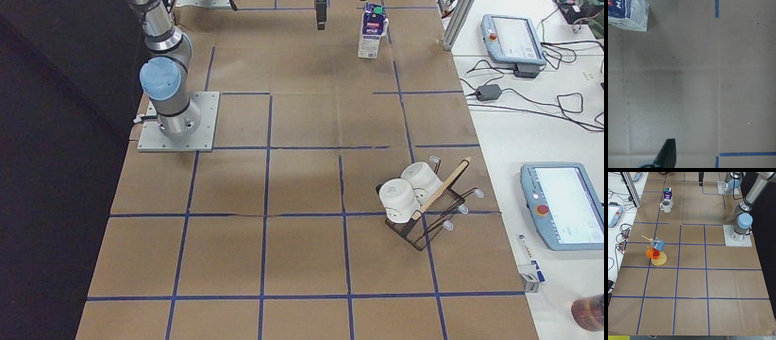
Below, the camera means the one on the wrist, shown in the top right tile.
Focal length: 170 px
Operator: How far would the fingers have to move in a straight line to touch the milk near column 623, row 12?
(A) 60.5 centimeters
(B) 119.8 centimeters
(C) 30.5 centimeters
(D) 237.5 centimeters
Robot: (C)
